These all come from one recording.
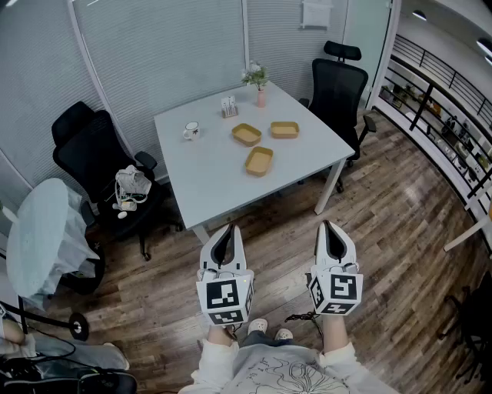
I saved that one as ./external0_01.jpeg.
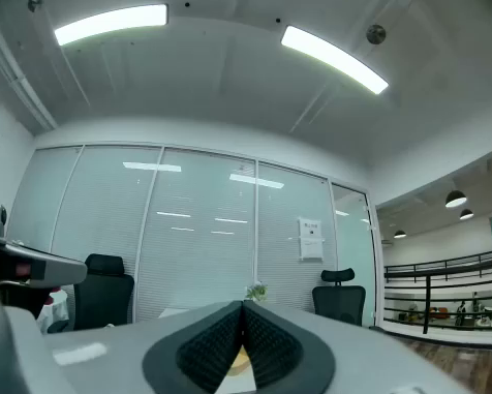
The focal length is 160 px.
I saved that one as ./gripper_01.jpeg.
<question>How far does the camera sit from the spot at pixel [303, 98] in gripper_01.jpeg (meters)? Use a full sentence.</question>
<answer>The camera is 2.33 m from the spot at pixel [303, 98] in gripper_01.jpeg.</answer>
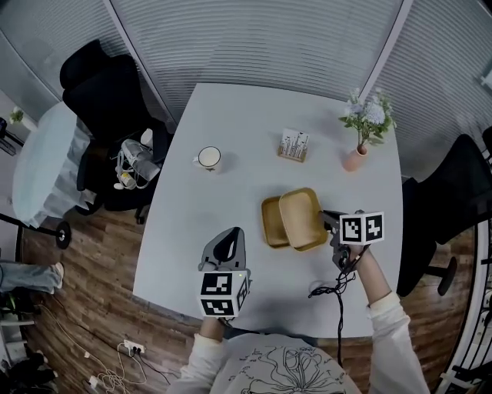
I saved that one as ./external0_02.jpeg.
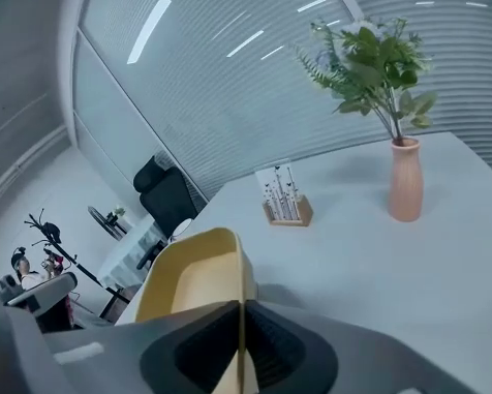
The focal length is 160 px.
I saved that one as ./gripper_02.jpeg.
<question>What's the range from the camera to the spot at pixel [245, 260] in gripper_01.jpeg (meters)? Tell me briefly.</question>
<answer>I'd say 1.40 m.</answer>
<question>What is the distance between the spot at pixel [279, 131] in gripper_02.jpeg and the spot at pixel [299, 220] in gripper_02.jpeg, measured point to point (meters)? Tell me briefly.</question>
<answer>Around 0.41 m.</answer>
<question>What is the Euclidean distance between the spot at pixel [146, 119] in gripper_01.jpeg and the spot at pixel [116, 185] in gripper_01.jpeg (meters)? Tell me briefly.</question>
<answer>Roughly 0.98 m.</answer>
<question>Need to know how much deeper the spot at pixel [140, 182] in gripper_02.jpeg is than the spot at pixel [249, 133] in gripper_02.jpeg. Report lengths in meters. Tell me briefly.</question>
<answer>0.45 m, approximately.</answer>
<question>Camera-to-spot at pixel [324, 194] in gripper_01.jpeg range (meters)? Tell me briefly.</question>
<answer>2.04 m.</answer>
